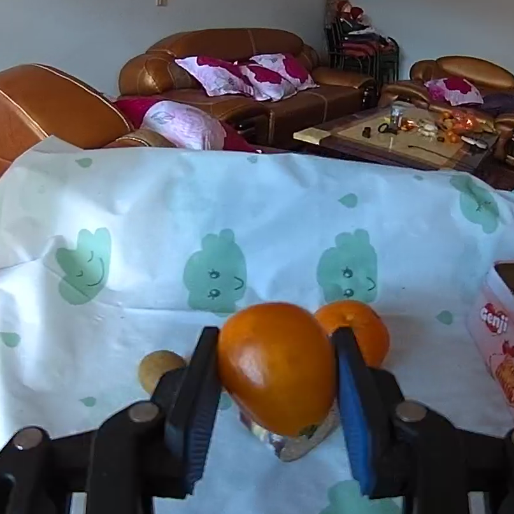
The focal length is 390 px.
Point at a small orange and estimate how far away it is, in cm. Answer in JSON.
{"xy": [353, 314], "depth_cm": 20.1}
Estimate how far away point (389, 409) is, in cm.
7.9
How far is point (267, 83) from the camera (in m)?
2.503
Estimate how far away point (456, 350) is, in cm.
22.4
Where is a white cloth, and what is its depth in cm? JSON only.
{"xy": [113, 248], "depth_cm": 25.7}
